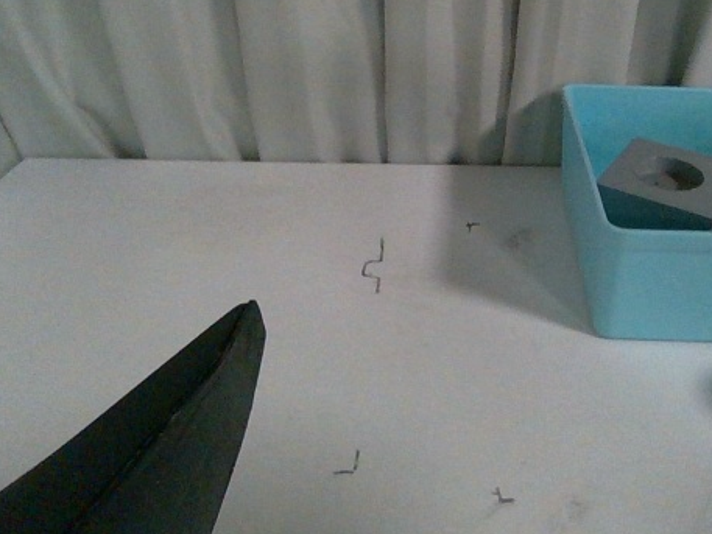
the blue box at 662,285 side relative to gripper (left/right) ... Right.
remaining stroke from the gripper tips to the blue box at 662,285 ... 245 millimeters.
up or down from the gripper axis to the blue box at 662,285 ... Down.
